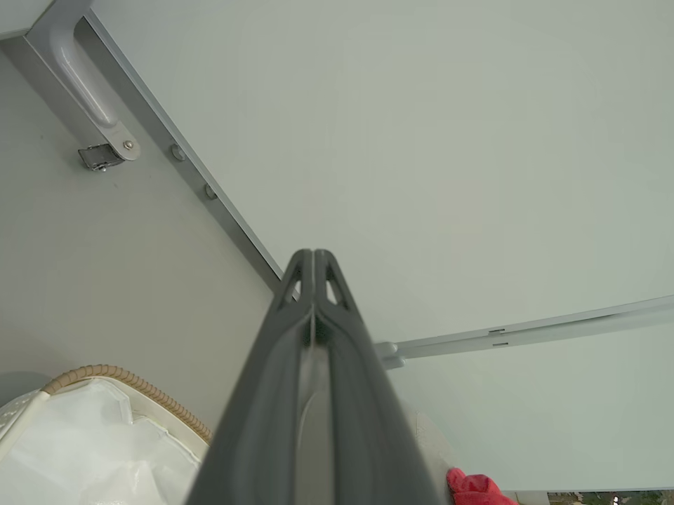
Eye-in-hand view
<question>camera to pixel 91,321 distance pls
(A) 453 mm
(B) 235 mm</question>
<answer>(A)</answer>
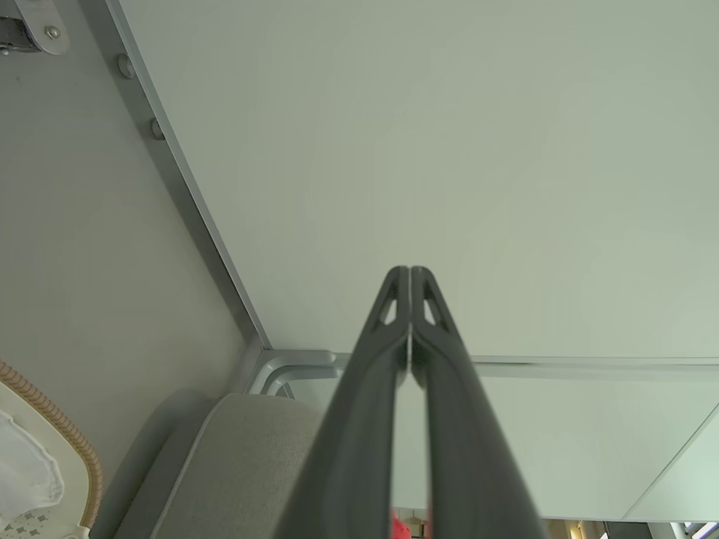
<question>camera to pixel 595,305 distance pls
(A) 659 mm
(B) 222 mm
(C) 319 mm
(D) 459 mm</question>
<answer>(A)</answer>
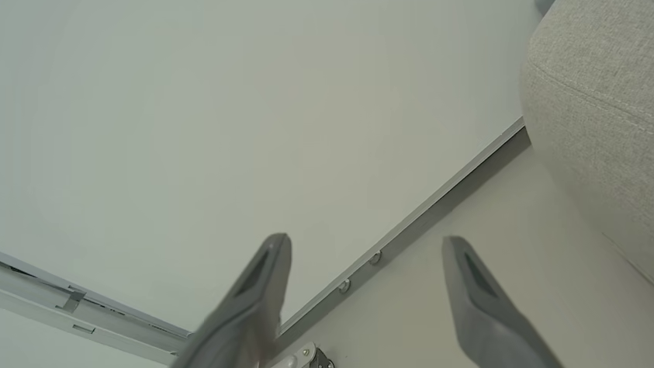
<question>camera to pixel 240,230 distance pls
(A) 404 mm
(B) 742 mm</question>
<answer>(B)</answer>
